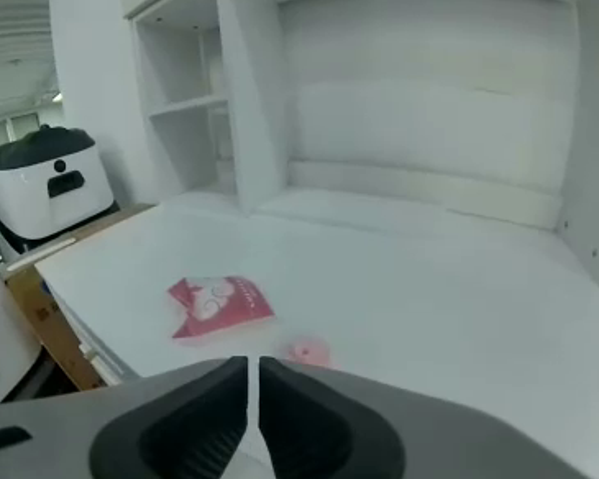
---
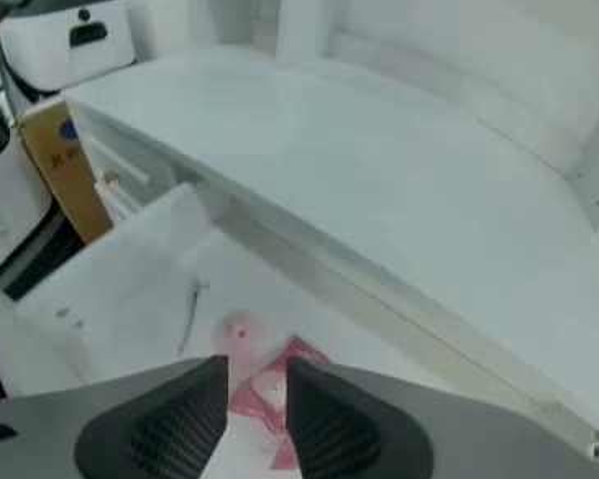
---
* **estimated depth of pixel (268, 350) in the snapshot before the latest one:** 9 inches.
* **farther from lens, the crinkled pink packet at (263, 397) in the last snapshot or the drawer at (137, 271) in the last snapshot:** The drawer.
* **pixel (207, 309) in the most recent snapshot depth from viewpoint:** 10 inches.
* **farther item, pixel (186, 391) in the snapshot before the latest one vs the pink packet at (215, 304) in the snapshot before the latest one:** The pink packet at (215, 304) in the snapshot before the latest one.
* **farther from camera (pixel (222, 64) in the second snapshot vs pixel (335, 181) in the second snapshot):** Pixel (222, 64) in the second snapshot.
